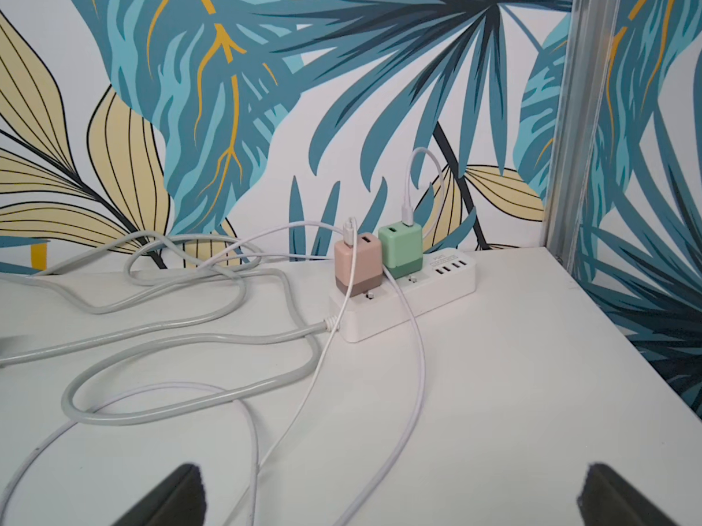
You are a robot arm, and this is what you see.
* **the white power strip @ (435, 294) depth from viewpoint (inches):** 15.3
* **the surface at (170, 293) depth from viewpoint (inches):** 18.4
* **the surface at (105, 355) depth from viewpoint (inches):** 15.1
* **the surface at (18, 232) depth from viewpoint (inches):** 21.1
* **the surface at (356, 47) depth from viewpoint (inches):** 17.4
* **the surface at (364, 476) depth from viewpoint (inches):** 9.7
